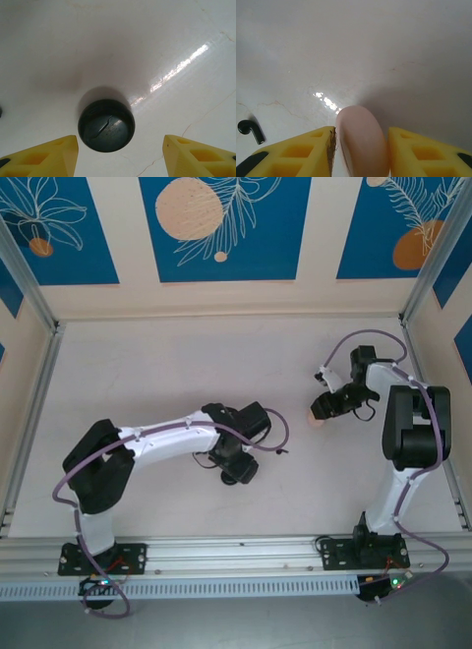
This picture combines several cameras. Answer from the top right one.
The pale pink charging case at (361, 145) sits 9 millimeters from the gripper's fingertips.
